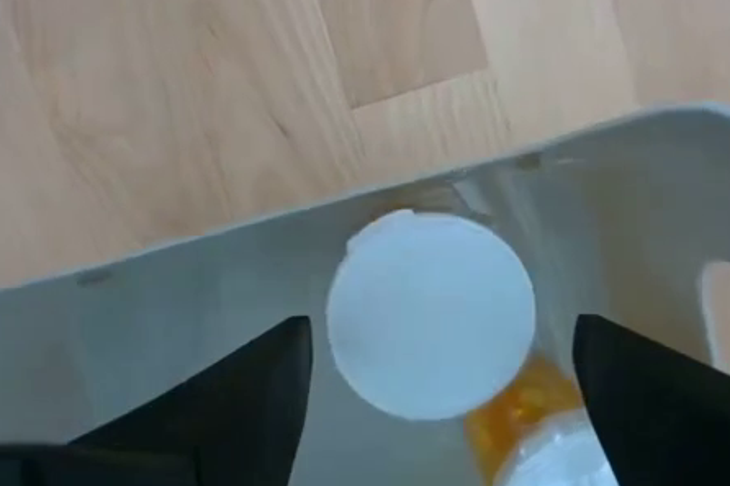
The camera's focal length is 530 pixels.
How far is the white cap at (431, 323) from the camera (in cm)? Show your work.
Actual size ≈ 4.4 cm
Edges: (431, 213), (431, 419)
Size in pixels = 419 - 213 = 206 px
Distance = focal length · actual size / size in pixels = 530 · 4.4 / 206 = 11.3 cm
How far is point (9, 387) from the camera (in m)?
0.174
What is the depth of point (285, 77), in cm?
16.9
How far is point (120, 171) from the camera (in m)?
0.168
